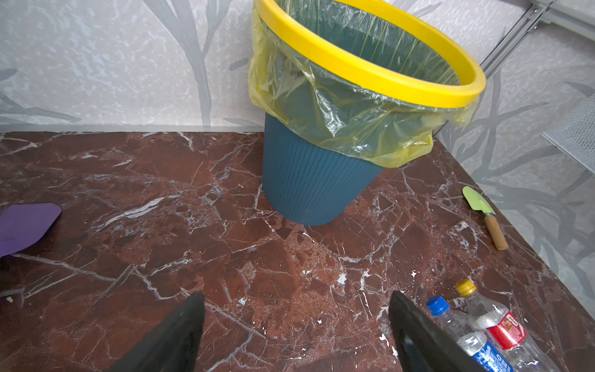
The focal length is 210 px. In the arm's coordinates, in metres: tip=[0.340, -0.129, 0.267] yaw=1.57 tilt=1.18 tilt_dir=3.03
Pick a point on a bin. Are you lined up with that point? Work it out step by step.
Bin: at (354, 67)
Where the gripper would land if it went straight down: (248, 352)
Offset right in the image ≈ 0.037 m
Offset up in the image ≈ 0.148 m
Image right, in the arm's axes = (cos(yaw), sin(yaw)) = (cos(1.57), sin(1.57)) = (0.001, 1.000)
Image up, in the arm's axes = (-sin(yaw), cos(yaw)) = (-1.000, 0.001)
Move = offset right × image right + offset up × image up = 0.037 × (0.001, 1.000) + 0.148 × (-1.000, 0.001) = (-0.148, 0.037) m
Target = tip + move = (0.340, -0.129) + (-0.148, 0.037) = (0.192, -0.092) m
Distance to move = √((-0.148)² + 0.037²) = 0.153 m
Lined up (within 0.02 m)? 0.153 ≥ 0.02, so no
